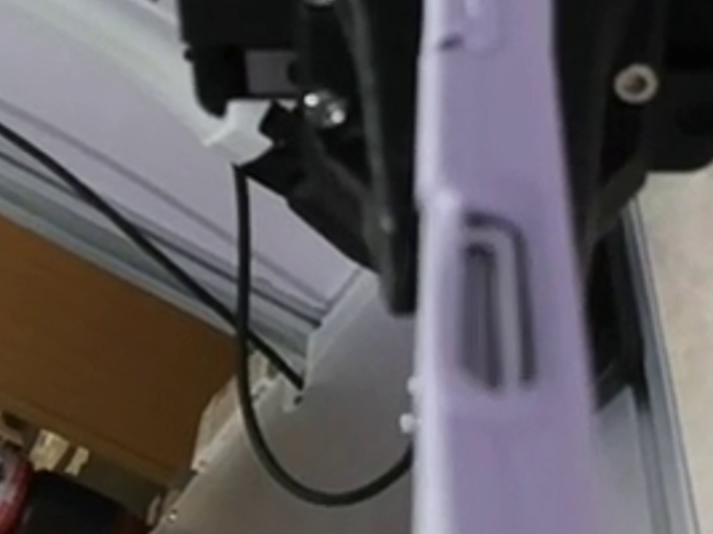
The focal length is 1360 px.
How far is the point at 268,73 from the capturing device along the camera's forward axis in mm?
238

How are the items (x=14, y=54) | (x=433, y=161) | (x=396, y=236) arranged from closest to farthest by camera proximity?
(x=433, y=161)
(x=396, y=236)
(x=14, y=54)

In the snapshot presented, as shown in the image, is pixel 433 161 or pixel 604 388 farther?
pixel 604 388

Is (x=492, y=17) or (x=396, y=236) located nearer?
(x=492, y=17)

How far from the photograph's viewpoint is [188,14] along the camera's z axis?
8.97 inches

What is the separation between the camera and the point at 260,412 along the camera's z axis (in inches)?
35.30

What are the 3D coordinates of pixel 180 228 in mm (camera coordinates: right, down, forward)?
(-110, -24, 855)

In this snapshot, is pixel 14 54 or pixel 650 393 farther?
pixel 14 54

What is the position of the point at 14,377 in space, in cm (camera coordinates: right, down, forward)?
(-44.3, 14.2, 174.7)

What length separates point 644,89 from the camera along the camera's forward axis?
20.6 centimetres

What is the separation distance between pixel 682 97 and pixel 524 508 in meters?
0.16

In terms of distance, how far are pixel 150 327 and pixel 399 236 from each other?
5.600ft

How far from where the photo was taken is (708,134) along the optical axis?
229 millimetres

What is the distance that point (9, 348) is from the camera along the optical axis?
175.3 cm

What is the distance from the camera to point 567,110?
0.16 metres

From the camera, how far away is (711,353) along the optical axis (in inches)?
18.07

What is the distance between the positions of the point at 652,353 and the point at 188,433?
4.548 ft

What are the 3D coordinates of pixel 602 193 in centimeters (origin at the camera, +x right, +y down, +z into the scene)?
(3.7, -1.1, 20.1)

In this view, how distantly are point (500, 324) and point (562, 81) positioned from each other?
0.07m

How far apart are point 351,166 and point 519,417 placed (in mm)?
118

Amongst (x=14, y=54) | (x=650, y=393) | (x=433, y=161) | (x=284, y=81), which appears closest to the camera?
(x=433, y=161)

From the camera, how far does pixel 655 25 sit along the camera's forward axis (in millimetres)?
202

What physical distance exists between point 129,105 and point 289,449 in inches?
8.76
